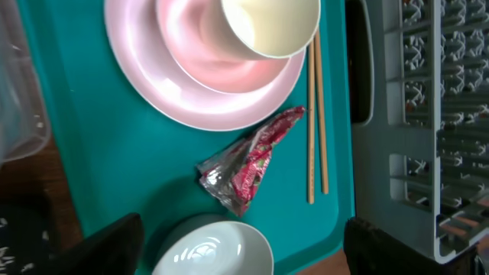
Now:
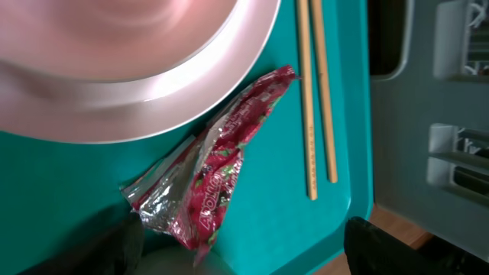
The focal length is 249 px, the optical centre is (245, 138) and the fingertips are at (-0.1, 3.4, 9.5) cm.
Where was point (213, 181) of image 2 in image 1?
[252, 168]
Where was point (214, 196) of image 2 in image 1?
[251, 177]
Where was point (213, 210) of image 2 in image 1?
[250, 186]
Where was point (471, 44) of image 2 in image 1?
[406, 108]
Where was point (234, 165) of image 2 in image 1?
[265, 161]
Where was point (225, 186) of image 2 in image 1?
[258, 172]
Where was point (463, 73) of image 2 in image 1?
[404, 124]
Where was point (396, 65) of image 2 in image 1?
[367, 117]
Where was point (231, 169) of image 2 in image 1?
[263, 163]
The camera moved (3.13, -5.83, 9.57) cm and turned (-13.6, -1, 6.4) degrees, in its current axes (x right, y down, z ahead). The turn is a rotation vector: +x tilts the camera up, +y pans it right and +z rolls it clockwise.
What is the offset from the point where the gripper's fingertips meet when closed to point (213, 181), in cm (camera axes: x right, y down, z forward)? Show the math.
Same point in image 1: (252, 168)
Lens distortion: small
With the camera's turn undone = (252, 168) rotated by (13.6, 1, -6.4) degrees = (256, 108)
Parallax in y = 108 − 181 = -73 px
Pixels from centre = 108 − 138 = -30 px
Depth = (focal length × move down − pixels from centre × move ahead) ÷ parallax = (249 × (-5.83) − (-30) × 9.57) ÷ (-73) = (-1451.67 − (-287.1)) ÷ (-73) = -1164.57 ÷ (-73) = 16.0 cm
Right of the camera = (x − centre x) × depth ÷ focal length = (213 − 245) × 16.0 ÷ 249 = -2.1 cm
Down from the camera = (y − centre y) × depth ÷ focal length = (181 − 138) × 16.0 ÷ 249 = 2.8 cm
From the fingertips = (right, down, depth) − fingertips = (-2.1, 2.8, 16.0) − (-0.1, 3.4, 9.5) = (-2.0, -0.6, 6.5) cm
Between the fingers? no
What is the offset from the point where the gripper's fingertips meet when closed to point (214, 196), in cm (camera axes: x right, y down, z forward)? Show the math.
Same point in image 1: (251, 177)
Lens distortion: small
With the camera's turn undone = (251, 177) rotated by (13.6, 1, -6.4) degrees = (256, 117)
Parallax in y = 117 − 196 = -79 px
Pixels from centre = 117 − 138 = -21 px
Depth = (focal length × move down − pixels from centre × move ahead) ÷ parallax = (249 × (-5.83) − (-21) × 9.57) ÷ (-79) = (-1451.67 − (-200.97)) ÷ (-79) = -1250.7 ÷ (-79) = 15.8 cm
Right of the camera = (x − centre x) × depth ÷ focal length = (214 − 245) × 15.8 ÷ 249 = -2.0 cm
Down from the camera = (y − centre y) × depth ÷ focal length = (196 − 138) × 15.8 ÷ 249 = 3.7 cm
From the fingertips = (right, down, depth) − fingertips = (-2.0, 3.7, 15.8) − (-0.1, 3.4, 9.5) = (-1.9, 0.3, 6.3) cm
Between the fingers? no
